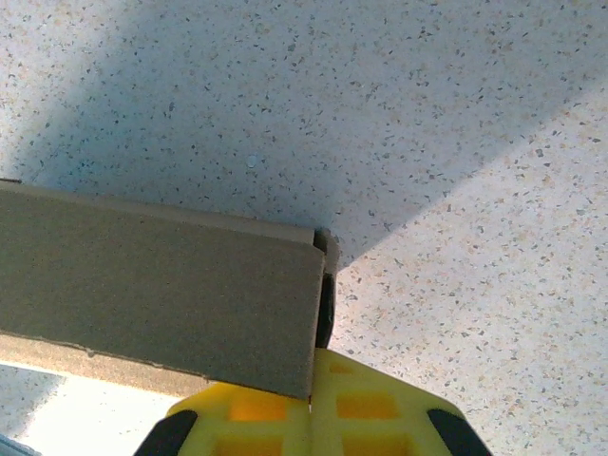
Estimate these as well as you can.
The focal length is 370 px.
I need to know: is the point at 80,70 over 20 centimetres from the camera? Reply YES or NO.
YES

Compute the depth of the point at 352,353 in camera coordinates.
approximately 24.1 centimetres

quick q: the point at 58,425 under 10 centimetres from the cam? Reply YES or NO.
NO

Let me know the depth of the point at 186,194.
approximately 24.6 centimetres

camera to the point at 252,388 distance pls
approximately 7.0 centimetres

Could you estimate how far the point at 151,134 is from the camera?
approximately 24.5 centimetres

